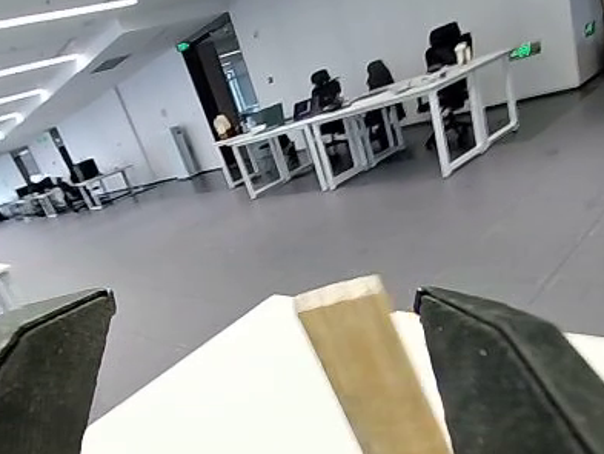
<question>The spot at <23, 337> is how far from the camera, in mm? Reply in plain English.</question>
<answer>Along the camera's viewing axis, the spot at <23, 337> is 67 mm out.</answer>
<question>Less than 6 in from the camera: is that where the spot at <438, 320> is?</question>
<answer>yep</answer>
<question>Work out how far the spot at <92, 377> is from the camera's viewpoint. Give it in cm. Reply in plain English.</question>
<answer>The spot at <92, 377> lies at roughly 8.7 cm from the camera.</answer>
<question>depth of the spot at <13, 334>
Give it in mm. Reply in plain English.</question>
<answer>The camera is separated from the spot at <13, 334> by 67 mm.</answer>
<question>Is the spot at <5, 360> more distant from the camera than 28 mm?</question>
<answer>yep</answer>
